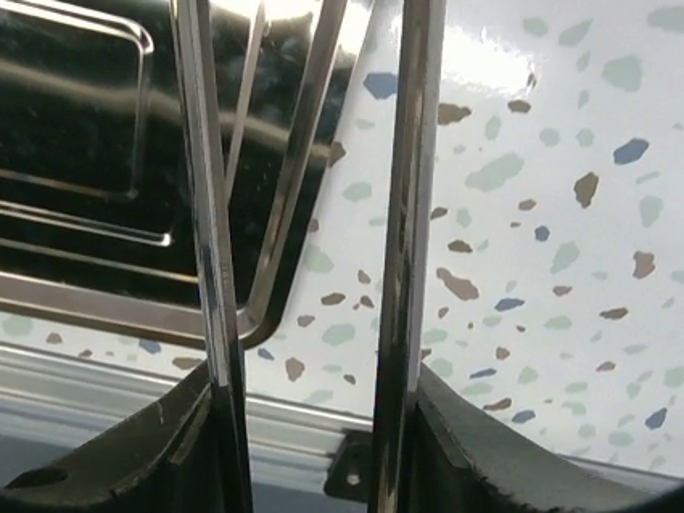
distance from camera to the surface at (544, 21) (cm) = 26.5
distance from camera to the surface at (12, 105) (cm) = 28.2
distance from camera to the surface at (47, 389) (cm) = 39.9
